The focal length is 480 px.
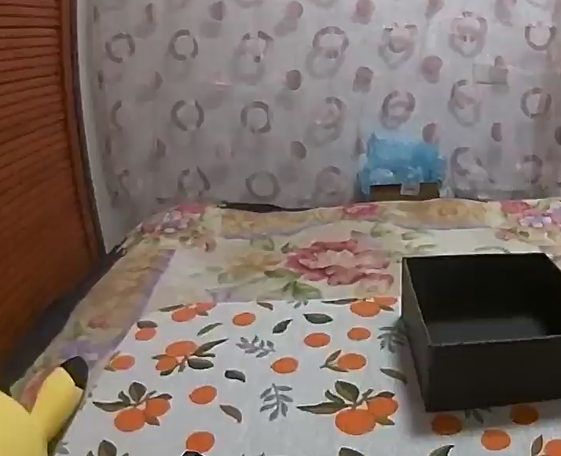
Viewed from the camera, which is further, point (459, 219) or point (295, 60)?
point (295, 60)

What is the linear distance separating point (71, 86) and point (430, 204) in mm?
1137

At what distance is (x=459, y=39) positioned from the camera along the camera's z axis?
6.465 feet

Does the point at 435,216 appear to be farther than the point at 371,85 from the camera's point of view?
No

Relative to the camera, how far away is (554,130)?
6.534ft

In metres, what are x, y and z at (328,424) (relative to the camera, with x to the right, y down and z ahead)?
(0.028, 0.127, 0.297)

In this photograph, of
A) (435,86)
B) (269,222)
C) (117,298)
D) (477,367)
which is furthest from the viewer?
(435,86)

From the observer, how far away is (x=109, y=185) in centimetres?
232.0

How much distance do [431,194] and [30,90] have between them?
1579 millimetres

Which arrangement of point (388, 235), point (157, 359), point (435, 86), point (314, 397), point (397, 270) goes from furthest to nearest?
point (435, 86), point (388, 235), point (397, 270), point (157, 359), point (314, 397)

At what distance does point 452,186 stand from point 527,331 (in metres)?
1.92

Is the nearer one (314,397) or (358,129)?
(314,397)

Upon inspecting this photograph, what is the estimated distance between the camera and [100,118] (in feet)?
7.26

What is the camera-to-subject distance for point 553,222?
1321 millimetres

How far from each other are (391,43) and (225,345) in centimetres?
193.9

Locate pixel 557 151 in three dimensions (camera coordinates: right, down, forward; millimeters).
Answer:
(1273, -412, 2008)

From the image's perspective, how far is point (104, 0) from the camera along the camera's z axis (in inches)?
79.68

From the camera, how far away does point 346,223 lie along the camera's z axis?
1434 mm

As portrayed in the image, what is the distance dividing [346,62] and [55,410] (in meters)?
1.85

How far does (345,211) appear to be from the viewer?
58.60 inches

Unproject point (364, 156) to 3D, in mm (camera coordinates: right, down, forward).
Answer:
(373, -330, 2198)

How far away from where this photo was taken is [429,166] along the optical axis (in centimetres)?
208.4

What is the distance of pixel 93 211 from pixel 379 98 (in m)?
1.33
